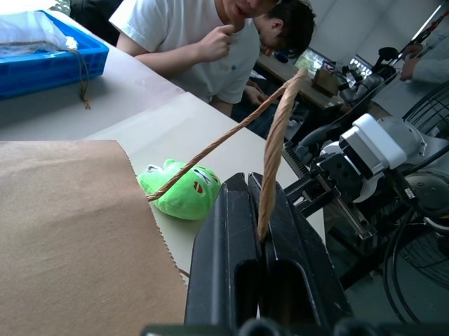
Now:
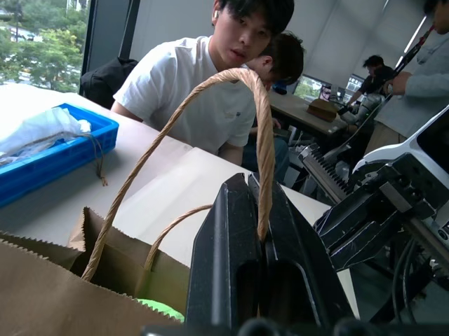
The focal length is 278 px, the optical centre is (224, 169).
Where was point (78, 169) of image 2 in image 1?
[59, 88]
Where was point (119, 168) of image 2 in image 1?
[105, 95]
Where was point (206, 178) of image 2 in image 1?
[196, 122]
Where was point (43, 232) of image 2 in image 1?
[14, 140]
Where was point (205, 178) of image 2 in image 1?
[195, 123]
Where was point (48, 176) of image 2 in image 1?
[25, 86]
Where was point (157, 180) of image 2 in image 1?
[144, 115]
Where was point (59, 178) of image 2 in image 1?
[37, 92]
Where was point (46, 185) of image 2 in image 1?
[22, 96]
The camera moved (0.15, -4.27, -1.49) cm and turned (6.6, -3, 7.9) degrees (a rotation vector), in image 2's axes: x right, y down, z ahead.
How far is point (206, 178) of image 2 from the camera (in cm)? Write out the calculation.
In image 1: (196, 122)
Lens distortion: small
Corrected for the turn = (196, 122) rotated by (-6.6, 3, -7.9) degrees = (207, 158)
Parallax in y = 158 - 178 = -20 px
Pixels from centre = 158 - 169 = -11 px
Depth = (focal length · move down - pixels from centre · move ahead) / parallax = (278 · (-4.27) - (-11) · (-1.49)) / (-20) = (-1187.06 - 16.39) / (-20) = -1203.45 / (-20) = 60.2 cm
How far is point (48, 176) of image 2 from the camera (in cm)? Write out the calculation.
In image 1: (25, 86)
Lens distortion: small
Corrected for the turn = (25, 86) rotated by (-6.6, 3, -7.9) degrees = (43, 147)
Parallax in y = 147 - 176 = -29 px
Pixels from centre = 147 - 169 = -22 px
Depth = (focal length · move down - pixels from centre · move ahead) / parallax = (278 · (-4.27) - (-22) · (-1.49)) / (-29) = (-1187.06 - 32.78) / (-29) = -1219.84 / (-29) = 42.1 cm
